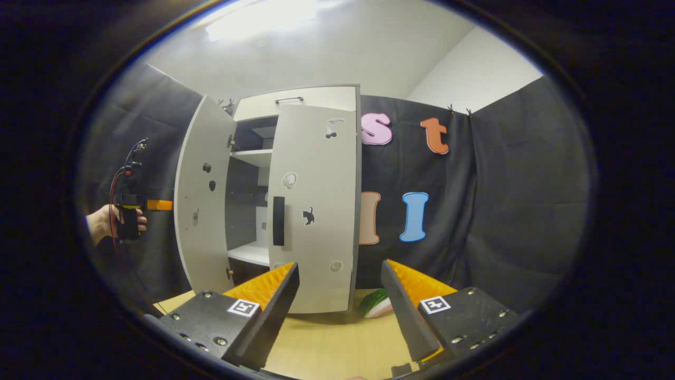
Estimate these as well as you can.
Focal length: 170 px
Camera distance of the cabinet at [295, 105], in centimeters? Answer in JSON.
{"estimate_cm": 50.9}
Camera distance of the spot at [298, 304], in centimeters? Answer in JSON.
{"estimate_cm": 48.0}
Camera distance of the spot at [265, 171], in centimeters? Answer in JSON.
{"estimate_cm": 83.5}
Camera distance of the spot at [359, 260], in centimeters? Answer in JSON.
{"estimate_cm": 89.4}
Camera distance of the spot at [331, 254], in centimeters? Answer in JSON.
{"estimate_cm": 49.0}
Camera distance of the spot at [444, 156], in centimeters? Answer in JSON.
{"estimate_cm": 88.6}
